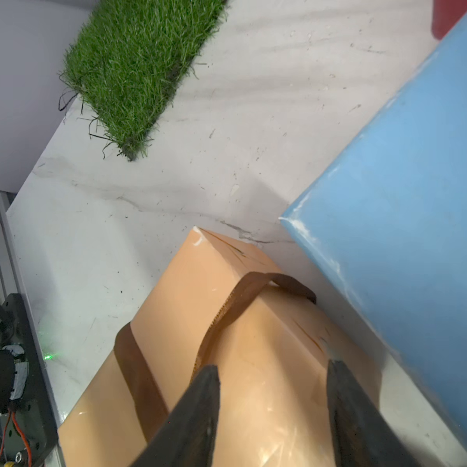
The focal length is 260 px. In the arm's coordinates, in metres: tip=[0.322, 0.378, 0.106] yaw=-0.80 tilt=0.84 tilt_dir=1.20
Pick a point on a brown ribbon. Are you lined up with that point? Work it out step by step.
Brown ribbon: at (151, 407)
Spot straight below the gripper: (292, 366)
Error right in the picture ≈ -0.083 m
Error up in the picture ≈ -0.027 m
Picture right, in the arm's axes = (cos(yaw), sin(yaw)) = (cos(-0.80), sin(-0.80)) = (0.697, -0.717)
Picture up, in the arm's axes = (-sin(yaw), cos(yaw)) = (0.717, 0.697)
Move = error right × picture right + error up × picture up = -0.083 × (0.697, -0.717) + (-0.027) × (0.717, 0.697) = (-0.077, 0.041) m
Goal = tip + move = (0.322, 0.378) + (-0.077, 0.041) = (0.245, 0.419) m
Distance to move = √((-0.077)² + 0.041²) = 0.087 m
Lined up (within 0.02 m)? 0.087 ≥ 0.02, so no
